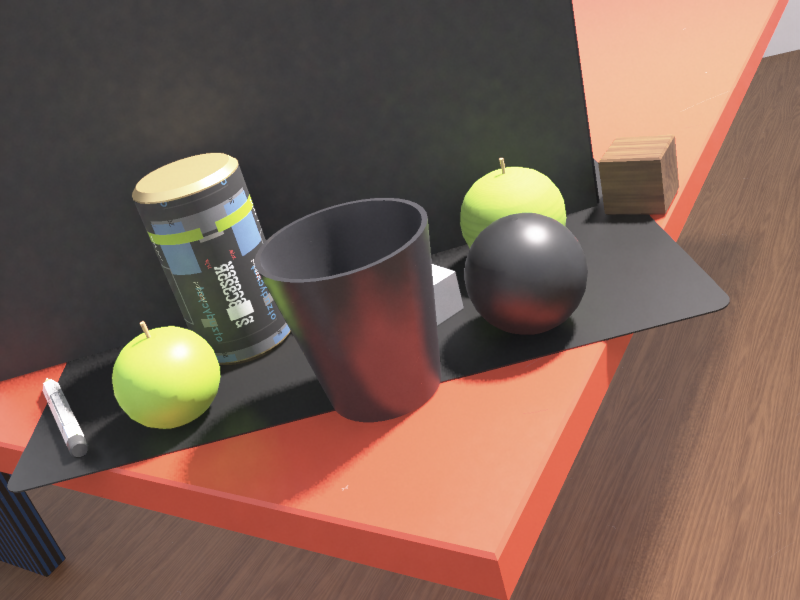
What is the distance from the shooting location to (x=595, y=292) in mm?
500

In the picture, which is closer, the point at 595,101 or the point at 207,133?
the point at 207,133

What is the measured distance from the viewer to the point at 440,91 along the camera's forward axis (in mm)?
547

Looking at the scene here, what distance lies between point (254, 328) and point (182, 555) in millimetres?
1264

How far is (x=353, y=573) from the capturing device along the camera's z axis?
1484 mm

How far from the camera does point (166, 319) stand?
589 mm

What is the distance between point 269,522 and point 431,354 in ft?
0.390

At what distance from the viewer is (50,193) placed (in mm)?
536

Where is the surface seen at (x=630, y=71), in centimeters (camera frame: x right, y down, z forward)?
(24.1, -23.9, 86.4)

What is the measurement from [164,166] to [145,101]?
43mm

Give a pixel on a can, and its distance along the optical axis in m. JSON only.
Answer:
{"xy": [212, 254], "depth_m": 0.489}

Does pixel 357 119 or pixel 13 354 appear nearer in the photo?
pixel 357 119

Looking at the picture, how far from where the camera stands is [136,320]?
586 millimetres

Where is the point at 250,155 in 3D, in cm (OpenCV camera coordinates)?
(-9.9, -9.6, 54.6)

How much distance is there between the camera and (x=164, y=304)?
1.914 feet

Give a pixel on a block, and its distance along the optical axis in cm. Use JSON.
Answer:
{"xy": [639, 175], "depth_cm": 55.8}

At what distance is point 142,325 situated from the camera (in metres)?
0.461

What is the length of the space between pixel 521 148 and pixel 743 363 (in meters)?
1.338

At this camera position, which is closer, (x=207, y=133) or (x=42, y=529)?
(x=207, y=133)
